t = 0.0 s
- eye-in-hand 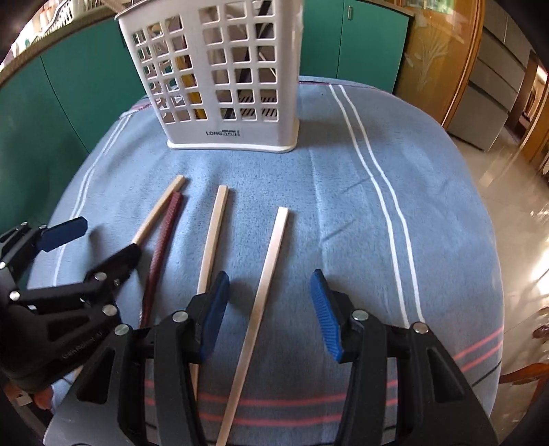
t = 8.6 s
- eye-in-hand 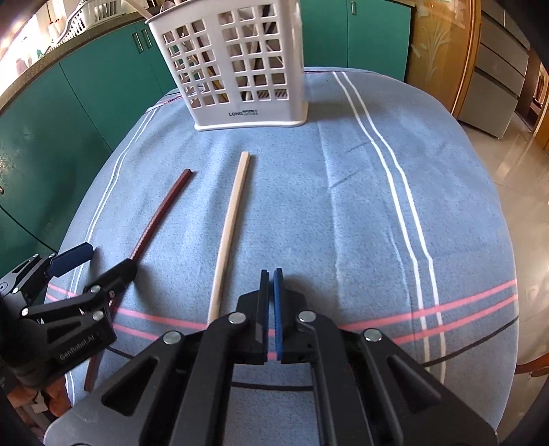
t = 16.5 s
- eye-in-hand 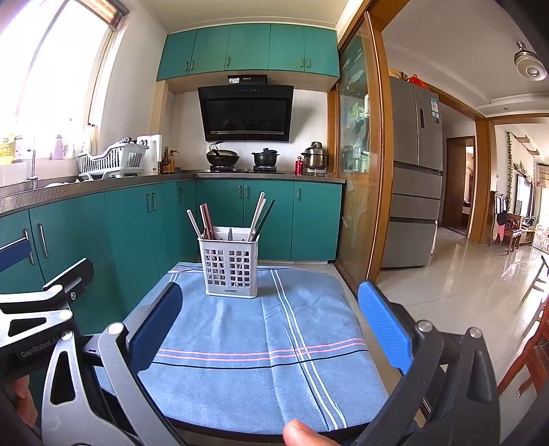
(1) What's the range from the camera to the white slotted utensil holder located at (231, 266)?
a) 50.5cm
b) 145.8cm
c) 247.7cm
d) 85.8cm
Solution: a
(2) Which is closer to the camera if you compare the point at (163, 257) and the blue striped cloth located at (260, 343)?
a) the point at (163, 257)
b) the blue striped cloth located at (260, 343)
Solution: b
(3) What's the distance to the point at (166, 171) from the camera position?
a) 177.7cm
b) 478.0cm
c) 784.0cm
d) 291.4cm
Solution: a
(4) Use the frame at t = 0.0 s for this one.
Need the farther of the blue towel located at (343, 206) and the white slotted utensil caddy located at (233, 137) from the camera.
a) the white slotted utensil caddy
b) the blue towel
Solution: a
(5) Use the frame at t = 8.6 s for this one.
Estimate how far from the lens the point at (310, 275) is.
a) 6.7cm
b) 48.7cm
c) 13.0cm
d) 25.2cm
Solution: c
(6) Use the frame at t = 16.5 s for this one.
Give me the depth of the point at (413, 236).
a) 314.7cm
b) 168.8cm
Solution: b
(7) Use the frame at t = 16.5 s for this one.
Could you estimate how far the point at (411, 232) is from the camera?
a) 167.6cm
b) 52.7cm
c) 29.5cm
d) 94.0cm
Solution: a
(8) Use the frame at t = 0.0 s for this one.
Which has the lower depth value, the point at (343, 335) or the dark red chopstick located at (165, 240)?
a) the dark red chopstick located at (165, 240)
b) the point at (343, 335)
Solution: b
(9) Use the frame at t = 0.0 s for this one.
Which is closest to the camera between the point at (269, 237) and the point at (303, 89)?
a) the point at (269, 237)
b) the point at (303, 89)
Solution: a
